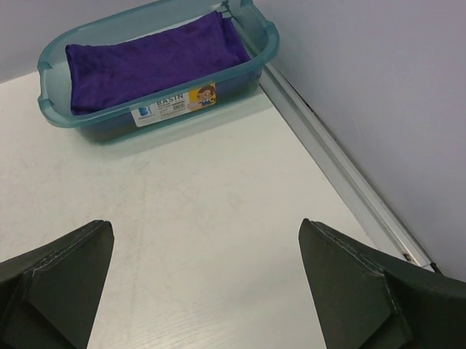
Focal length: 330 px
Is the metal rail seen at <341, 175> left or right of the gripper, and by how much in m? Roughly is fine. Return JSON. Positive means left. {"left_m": -0.18}
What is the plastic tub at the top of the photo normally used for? It is normally used for holding or carrying things such as laundry or household items.
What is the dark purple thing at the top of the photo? A piece of purple cloth
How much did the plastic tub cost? I can't tell what the tub cost from this photo.
